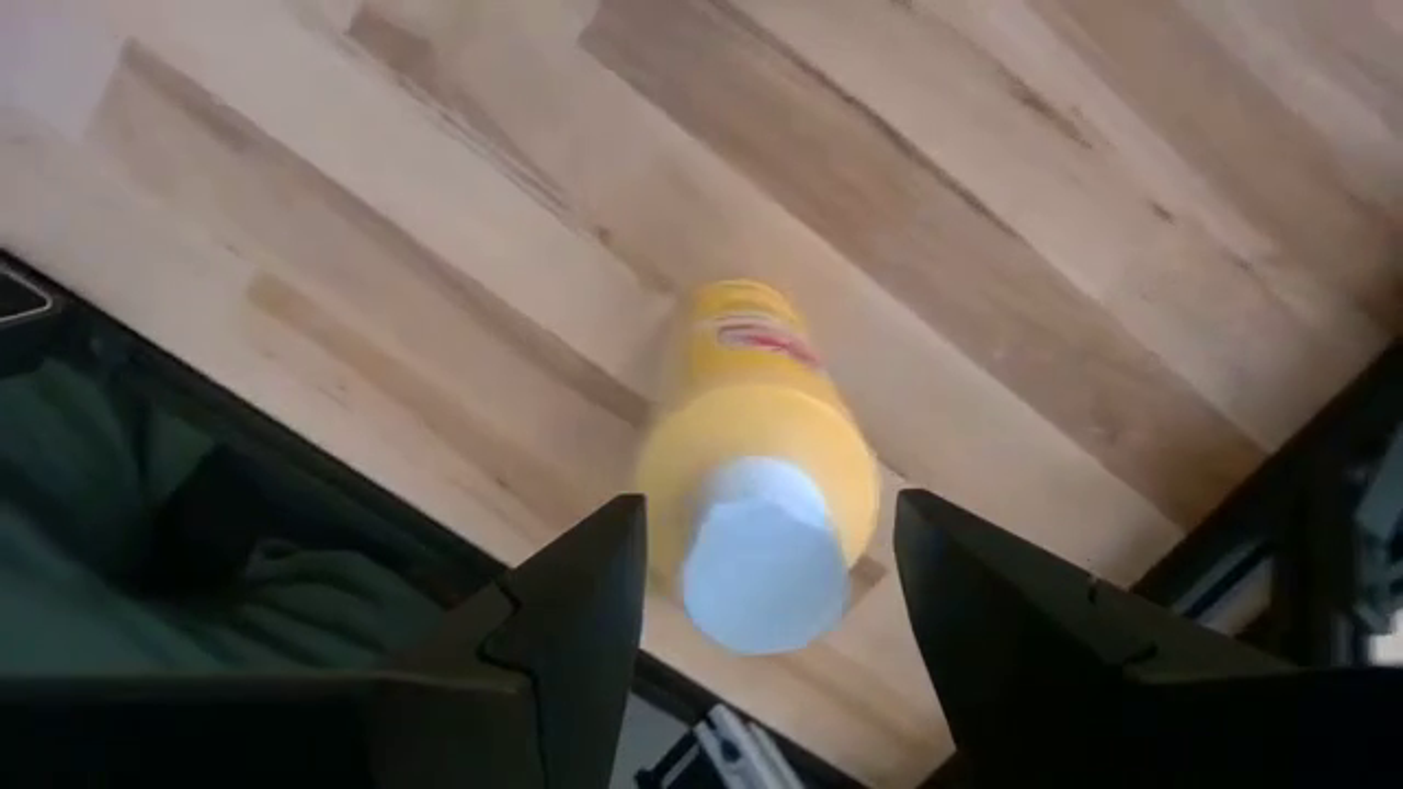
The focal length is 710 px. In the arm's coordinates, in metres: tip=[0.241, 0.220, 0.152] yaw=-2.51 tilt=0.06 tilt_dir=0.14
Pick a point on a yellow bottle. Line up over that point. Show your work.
Yellow bottle: pixel (757, 467)
Spot straight below the gripper: (785, 515)
Error right in the picture: about -0.004 m
Error up in the picture: about 0.003 m
Picture right, in the arm's axes = (cos(yaw), sin(yaw)) = (cos(-2.51), sin(-2.51)) = (-0.807, -0.590)
Picture up, in the arm's axes = (-sin(yaw), cos(yaw)) = (0.590, -0.807)
Move = error right * picture right + error up * picture up = -0.004 * (-0.807, -0.590) + 0.003 * (0.590, -0.807) = (0.005, 0.000) m
Target = tip + move = (0.241, 0.220) + (0.005, 0.000) = (0.246, 0.220) m
Distance to move = sqrt(0.005^2 + 0.000^2) = 0.005 m
Lined up before moving (within 0.02 m)? 0.005 < 0.02, so yes
